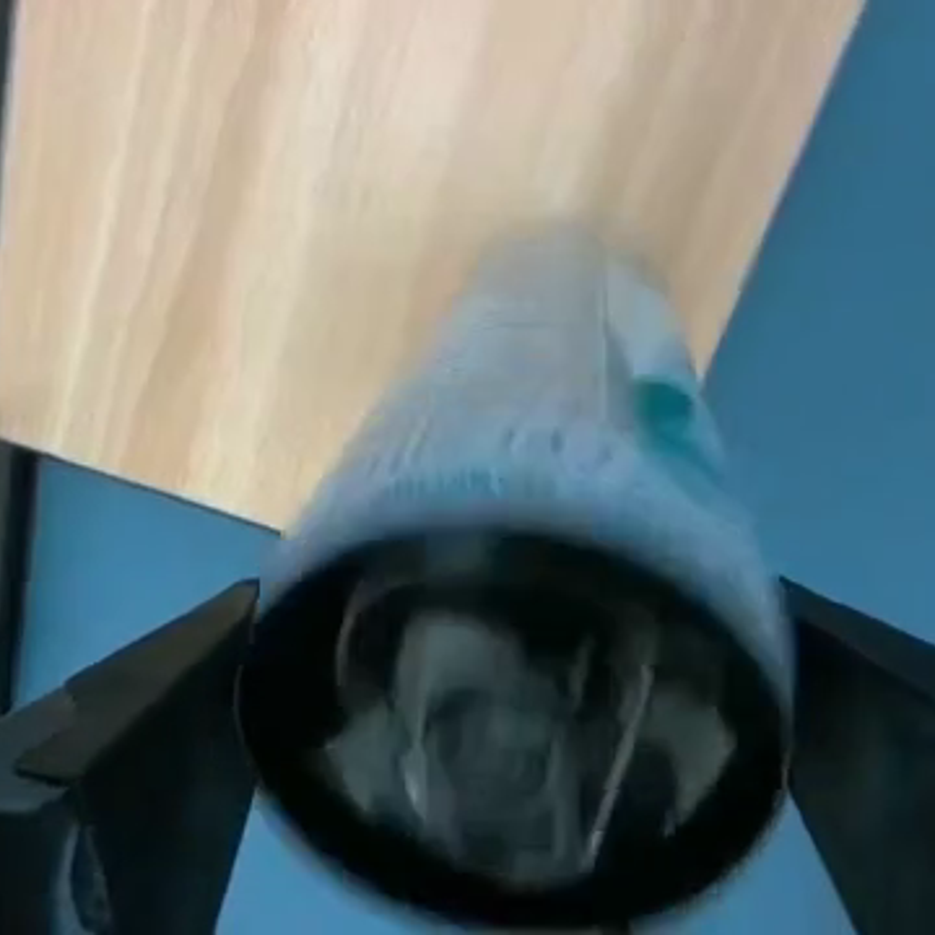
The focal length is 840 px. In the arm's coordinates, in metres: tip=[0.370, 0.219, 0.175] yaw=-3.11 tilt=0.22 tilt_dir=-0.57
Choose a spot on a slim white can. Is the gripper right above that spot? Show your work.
Slim white can: at (518, 653)
Spot straight below the gripper: (511, 622)
Gap right in the picture ≈ 0.002 m
Gap up in the picture ≈ 0.001 m
Picture right, in the arm's axes = (cos(yaw), sin(yaw)) = (cos(-3.11), sin(-3.11)) = (-1.000, -0.032)
Picture up, in the arm's axes = (-sin(yaw), cos(yaw)) = (0.032, -1.000)
Move = gap right · picture right + gap up · picture up = 0.002 · (-1.000, -0.032) + 0.001 · (0.032, -1.000) = (-0.002, -0.001) m
New position = tip + move = (0.370, 0.219) + (-0.002, -0.001) = (0.368, 0.218) m
Length of the move = √((-0.002)² + (-0.001)²) = 0.002 m
Lined up (within 0.02 m)? 0.002 < 0.02, so yes
